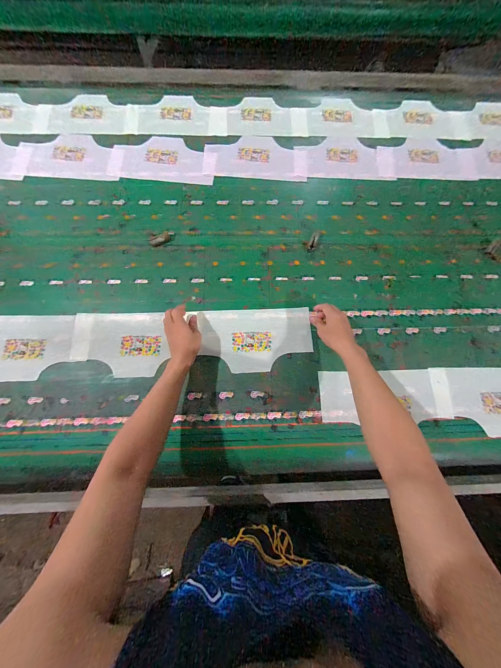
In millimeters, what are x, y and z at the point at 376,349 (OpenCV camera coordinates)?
(328, 41, 592)

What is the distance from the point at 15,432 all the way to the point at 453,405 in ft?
3.429

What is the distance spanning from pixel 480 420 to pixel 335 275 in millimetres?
496

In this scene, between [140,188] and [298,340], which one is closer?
[298,340]

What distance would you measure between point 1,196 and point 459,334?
1.333 m

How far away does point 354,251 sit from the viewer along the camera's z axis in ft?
2.167

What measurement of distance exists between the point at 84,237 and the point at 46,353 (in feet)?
1.130

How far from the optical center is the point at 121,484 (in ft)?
1.076

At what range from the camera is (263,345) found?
0.586m

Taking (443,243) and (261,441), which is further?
(443,243)

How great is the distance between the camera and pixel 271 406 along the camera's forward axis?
1.810 feet

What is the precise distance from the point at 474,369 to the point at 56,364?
104.1 centimetres

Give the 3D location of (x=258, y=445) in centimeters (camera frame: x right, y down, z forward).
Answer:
(2.0, 26.7, 54.5)

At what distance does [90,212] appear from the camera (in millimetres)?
667

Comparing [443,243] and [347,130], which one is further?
[347,130]

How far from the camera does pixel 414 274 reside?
648 millimetres

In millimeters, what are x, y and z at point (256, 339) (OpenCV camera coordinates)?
(15, 14, 589)

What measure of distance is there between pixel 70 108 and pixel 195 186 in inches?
19.64

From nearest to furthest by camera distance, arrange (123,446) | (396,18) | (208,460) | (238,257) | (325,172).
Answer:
1. (123,446)
2. (208,460)
3. (238,257)
4. (325,172)
5. (396,18)

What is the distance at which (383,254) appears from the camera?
66.0 centimetres

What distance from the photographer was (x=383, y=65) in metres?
1.070

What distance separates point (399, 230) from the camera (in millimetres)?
666

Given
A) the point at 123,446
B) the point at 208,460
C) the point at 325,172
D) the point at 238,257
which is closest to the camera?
the point at 123,446
